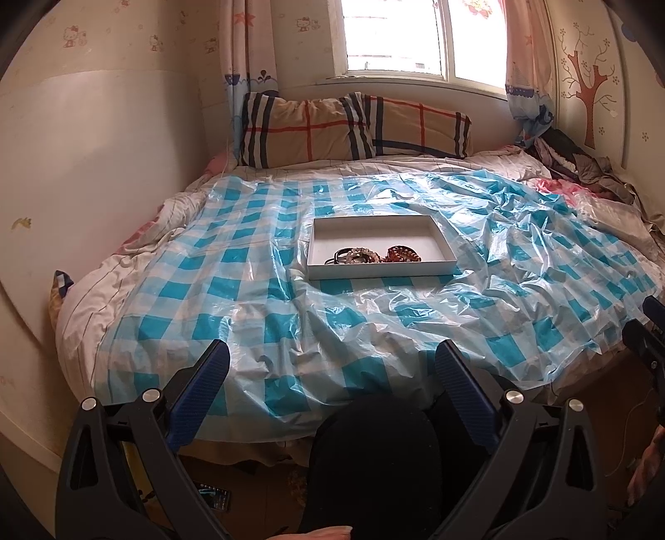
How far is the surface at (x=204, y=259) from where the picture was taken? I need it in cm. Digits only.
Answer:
53.5
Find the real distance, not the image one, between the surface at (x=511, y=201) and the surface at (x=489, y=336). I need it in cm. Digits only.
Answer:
63.3
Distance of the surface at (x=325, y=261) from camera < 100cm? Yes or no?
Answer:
yes
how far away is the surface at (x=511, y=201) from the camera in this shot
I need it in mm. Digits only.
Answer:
695
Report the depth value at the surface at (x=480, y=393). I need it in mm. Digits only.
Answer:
70
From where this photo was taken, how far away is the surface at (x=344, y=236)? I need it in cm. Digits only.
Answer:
59.6
